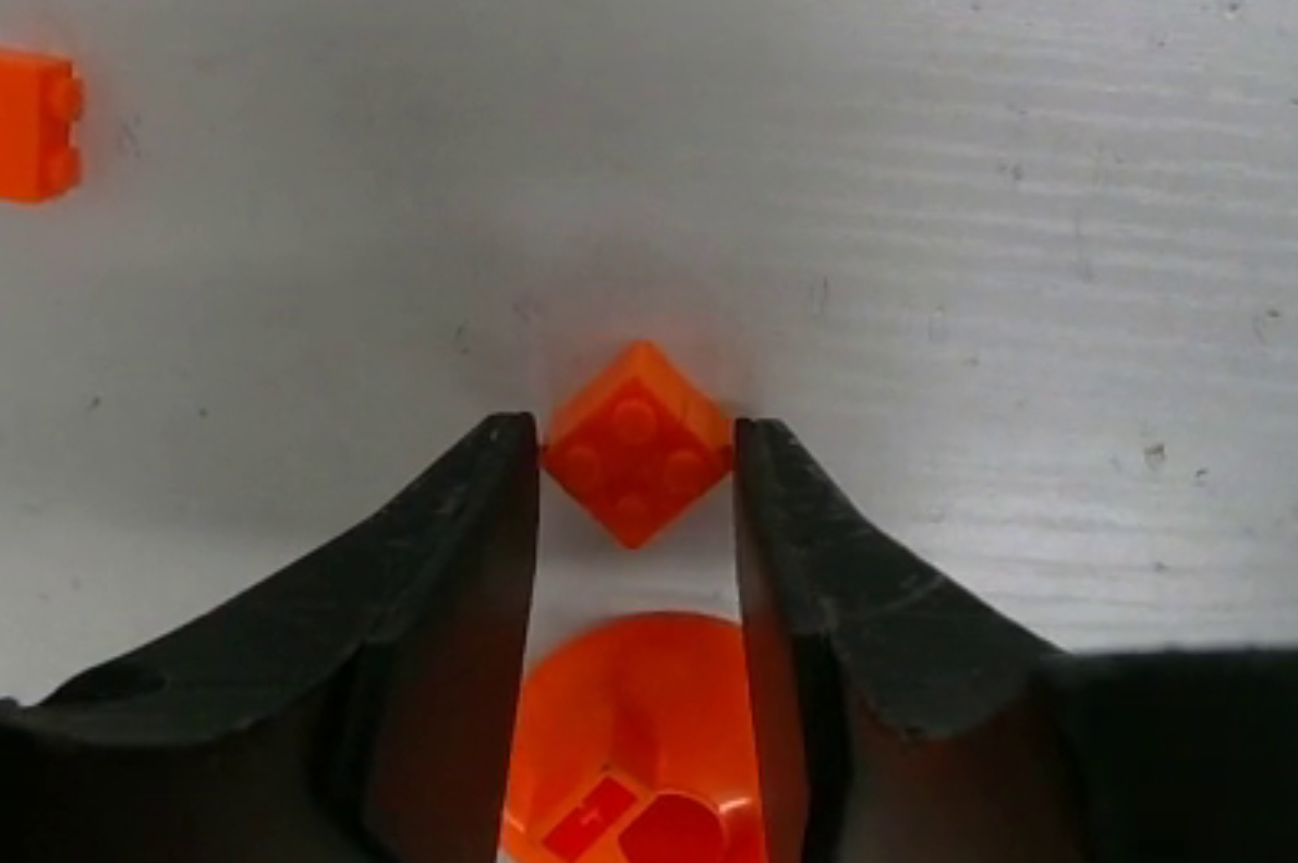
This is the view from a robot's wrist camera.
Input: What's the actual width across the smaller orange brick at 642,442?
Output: approx. 1.8 cm
